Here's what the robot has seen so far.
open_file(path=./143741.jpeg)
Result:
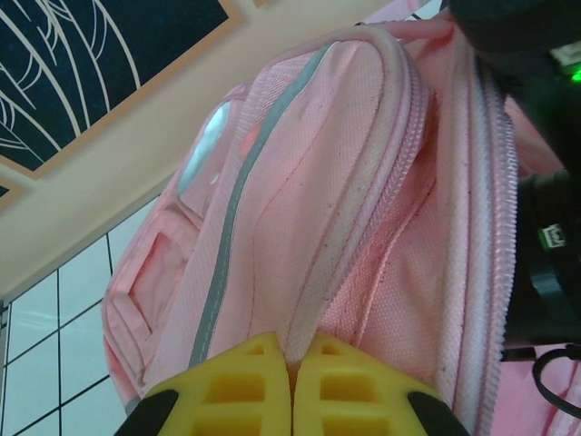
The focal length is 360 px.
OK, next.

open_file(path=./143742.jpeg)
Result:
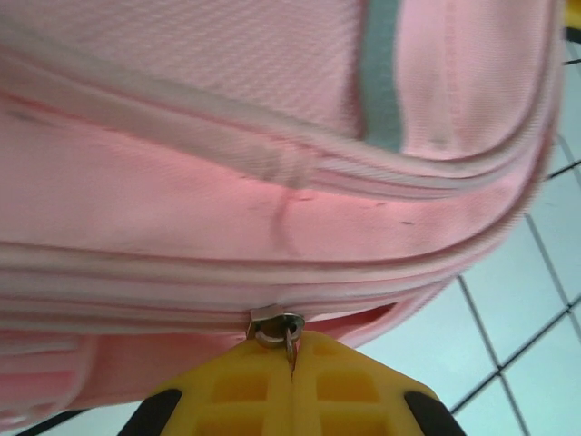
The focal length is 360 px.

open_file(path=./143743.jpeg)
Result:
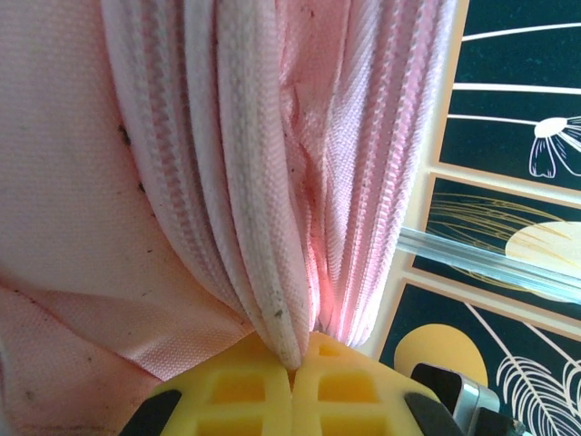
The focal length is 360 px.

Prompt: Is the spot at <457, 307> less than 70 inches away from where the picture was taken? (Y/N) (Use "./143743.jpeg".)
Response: Y.

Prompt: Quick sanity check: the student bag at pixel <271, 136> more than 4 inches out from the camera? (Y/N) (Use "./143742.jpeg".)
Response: N.

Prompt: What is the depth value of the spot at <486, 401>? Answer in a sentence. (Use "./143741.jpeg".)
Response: Measured from the camera, the spot at <486, 401> is 2.9 inches away.

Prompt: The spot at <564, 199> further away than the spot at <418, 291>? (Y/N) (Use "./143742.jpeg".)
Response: Y.

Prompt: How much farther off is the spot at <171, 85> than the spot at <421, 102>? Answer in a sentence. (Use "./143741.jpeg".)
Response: Along the optical axis, the spot at <171, 85> is offset behind the spot at <421, 102> by 13.4 inches.

